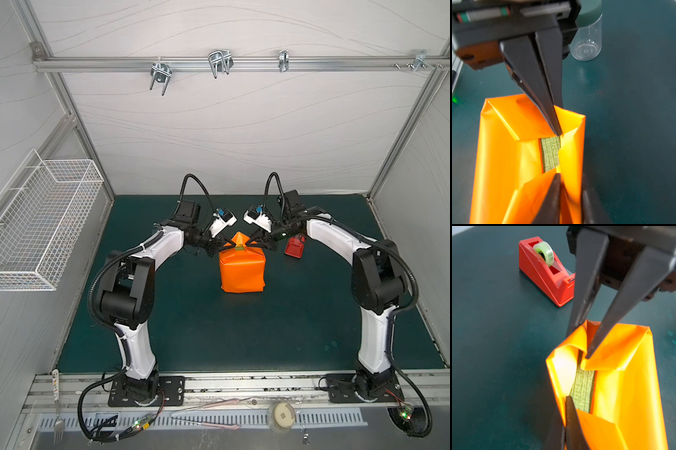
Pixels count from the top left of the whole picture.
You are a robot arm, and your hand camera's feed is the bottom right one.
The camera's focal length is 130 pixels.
How far is the fingertip position from the red tape dispenser at (546, 270)? Roughly is fine. Tell me briefly.

About 250 mm straight-line.

